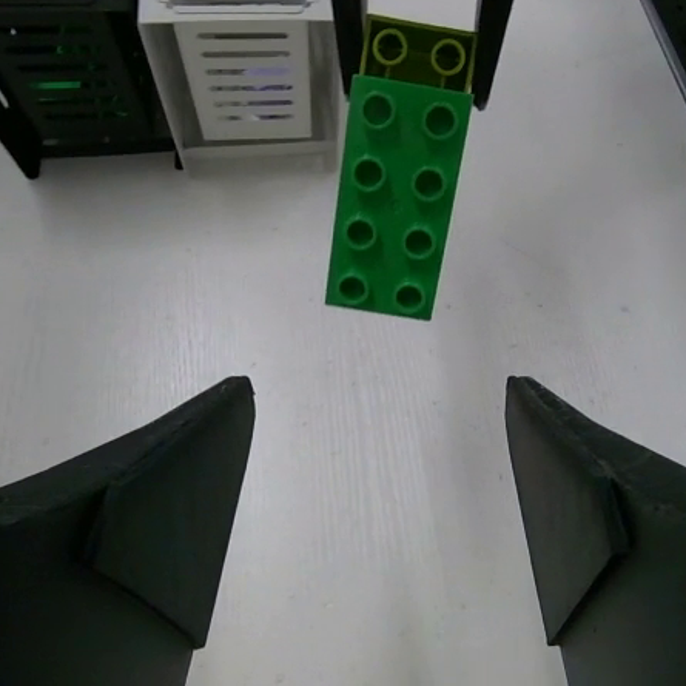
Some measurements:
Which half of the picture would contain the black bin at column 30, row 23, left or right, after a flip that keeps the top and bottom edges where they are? right
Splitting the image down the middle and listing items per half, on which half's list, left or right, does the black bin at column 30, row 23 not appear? right
